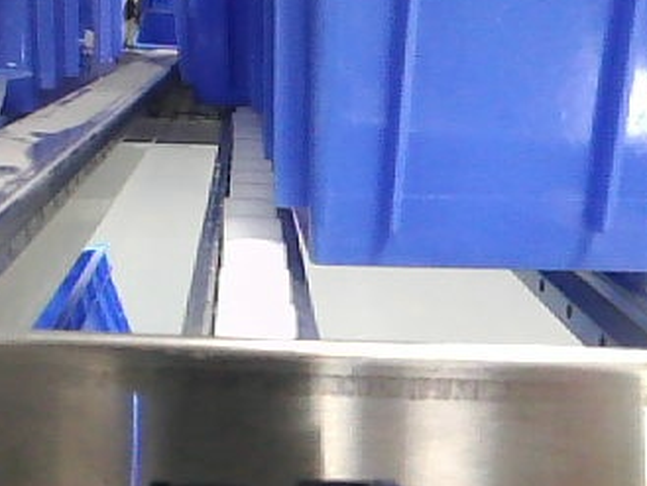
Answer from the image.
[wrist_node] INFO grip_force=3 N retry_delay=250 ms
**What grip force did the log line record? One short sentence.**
The logged grip force was 3 N.

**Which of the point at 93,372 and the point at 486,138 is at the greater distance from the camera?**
The point at 486,138.

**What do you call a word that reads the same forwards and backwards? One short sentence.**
It's called a palindrome.

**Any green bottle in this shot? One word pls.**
No

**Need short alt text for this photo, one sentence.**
Blue plastic bins around long pale strips and dark rails, seen over a shiny metal bar.

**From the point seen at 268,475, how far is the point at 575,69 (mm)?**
About 172 mm.

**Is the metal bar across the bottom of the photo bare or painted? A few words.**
Bare, shiny metal

